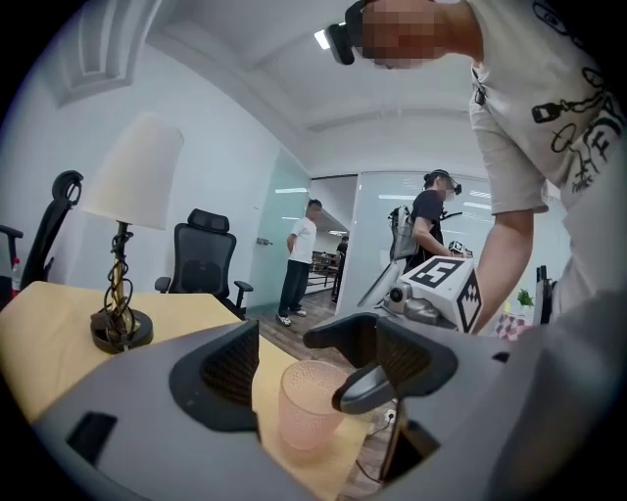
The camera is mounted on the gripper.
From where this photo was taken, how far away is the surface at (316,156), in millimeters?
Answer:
2430 millimeters
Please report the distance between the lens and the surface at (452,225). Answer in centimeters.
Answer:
143.7 centimeters
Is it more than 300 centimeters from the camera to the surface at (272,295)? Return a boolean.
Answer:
False
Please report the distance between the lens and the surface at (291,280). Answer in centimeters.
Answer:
195.4 centimeters
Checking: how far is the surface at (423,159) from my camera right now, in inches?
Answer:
64.7 inches
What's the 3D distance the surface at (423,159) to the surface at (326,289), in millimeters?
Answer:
3700 millimeters
